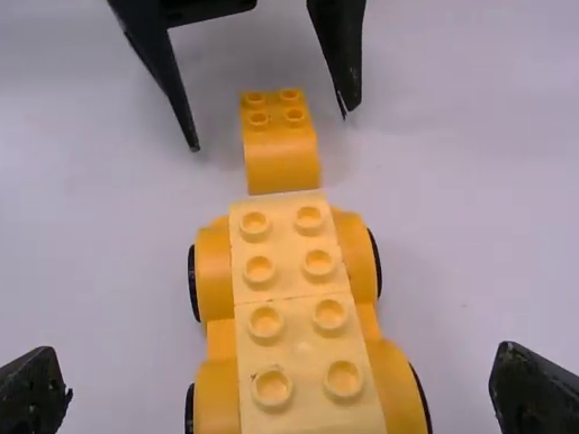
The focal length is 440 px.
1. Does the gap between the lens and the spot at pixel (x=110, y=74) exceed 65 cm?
nope
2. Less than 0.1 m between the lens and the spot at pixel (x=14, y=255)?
nope
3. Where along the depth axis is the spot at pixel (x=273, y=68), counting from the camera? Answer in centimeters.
about 26.7 cm
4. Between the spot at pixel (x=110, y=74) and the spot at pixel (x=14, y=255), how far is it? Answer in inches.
about 5.4 in
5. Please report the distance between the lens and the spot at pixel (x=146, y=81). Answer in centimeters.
about 25.9 cm
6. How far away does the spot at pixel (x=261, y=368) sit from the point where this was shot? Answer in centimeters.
about 10.5 cm
